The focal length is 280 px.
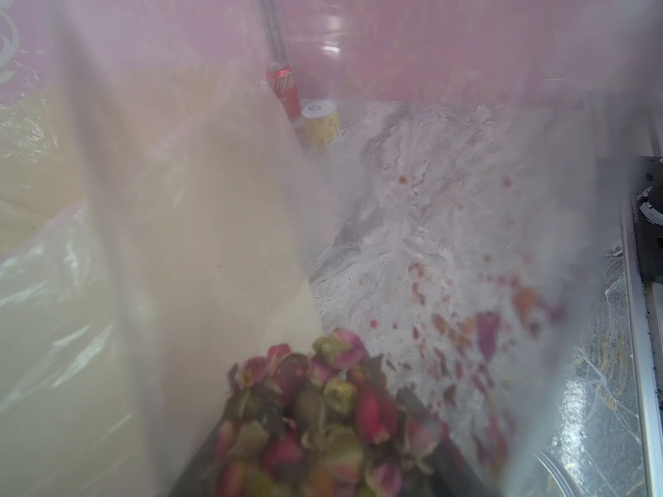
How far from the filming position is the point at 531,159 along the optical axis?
0.441m

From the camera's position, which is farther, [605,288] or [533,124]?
[533,124]

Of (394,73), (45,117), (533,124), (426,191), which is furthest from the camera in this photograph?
(394,73)

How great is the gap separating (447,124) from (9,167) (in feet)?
1.968

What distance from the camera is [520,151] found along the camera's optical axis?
0.459 meters

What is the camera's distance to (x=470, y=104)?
0.574m

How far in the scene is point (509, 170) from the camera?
0.436 m

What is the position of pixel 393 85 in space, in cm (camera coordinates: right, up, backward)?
(15.5, 38.1, -69.1)

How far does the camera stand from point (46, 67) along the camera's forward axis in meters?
0.395

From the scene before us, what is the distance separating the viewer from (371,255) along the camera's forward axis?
386mm

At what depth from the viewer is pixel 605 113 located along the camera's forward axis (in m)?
0.477

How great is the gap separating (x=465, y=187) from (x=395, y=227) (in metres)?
0.128

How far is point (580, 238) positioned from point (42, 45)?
0.765 metres

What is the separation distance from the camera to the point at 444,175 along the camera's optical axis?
0.455 meters

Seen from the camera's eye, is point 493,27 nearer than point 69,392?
No

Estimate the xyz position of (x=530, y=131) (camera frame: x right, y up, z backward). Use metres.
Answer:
(0.342, 0.188, -0.483)

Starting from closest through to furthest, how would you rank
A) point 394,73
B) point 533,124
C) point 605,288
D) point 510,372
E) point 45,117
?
point 45,117
point 510,372
point 605,288
point 533,124
point 394,73

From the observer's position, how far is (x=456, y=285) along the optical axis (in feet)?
1.100

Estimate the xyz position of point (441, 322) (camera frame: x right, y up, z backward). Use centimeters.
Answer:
(12.1, -7.7, -31.1)

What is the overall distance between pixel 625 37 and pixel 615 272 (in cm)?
42.8

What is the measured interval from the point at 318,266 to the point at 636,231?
0.382m

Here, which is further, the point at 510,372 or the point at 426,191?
the point at 426,191

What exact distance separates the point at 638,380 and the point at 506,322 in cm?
10.4
